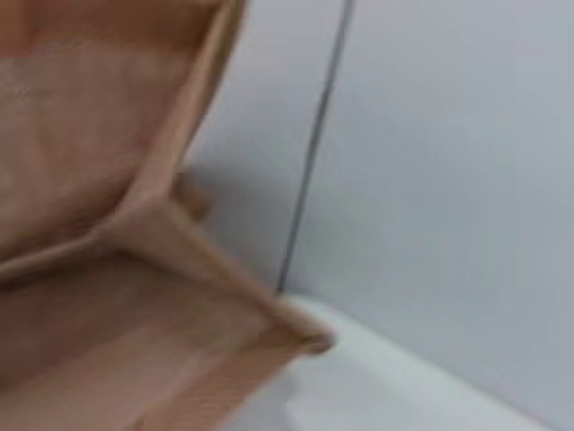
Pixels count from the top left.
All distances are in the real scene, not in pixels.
The estimated distance from point (256, 121) to point (422, 43) is 13.0 cm.
From the lens, point (256, 121) is about 38.2 cm away.
Of point (549, 341) and point (282, 250), the one farther from the camera is point (282, 250).
Ranking point (450, 288) and point (422, 43) by depth, the farther comes out as point (450, 288).
The depth of point (428, 83) is 30.7 cm.
Relative to the camera, point (559, 397) sits at a depth of 35.4 cm.
Between point (549, 341) and point (428, 83), the distance is 17.7 cm.
The actual distance between point (282, 250) and point (450, 288) is close to 13.3 cm.
